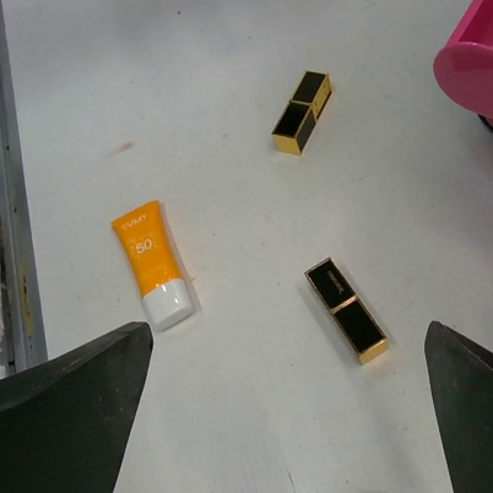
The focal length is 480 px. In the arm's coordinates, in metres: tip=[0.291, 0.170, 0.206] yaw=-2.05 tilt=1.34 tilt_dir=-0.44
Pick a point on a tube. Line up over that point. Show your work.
Tube: pixel (141, 232)
Where the gripper would land: (349, 431)
Error right in the image ≈ -0.165 m
Error up in the image ≈ 0.161 m
Image right, in the arm's axes = (cos(yaw), sin(yaw)) = (cos(-2.05), sin(-2.05)) = (-0.461, -0.887)
Image up, in the arm's axes = (-sin(yaw), cos(yaw)) = (0.887, -0.461)
Move = error right × image right + error up × image up = -0.165 × (-0.461, -0.887) + 0.161 × (0.887, -0.461) = (0.219, 0.072) m
New position = tip + move = (0.291, 0.170) + (0.219, 0.072) = (0.510, 0.242) m
Length of the move = √(0.219² + 0.072²) = 0.231 m
Lined up before the move (within 0.02 m)? 0.231 ≥ 0.02, so no
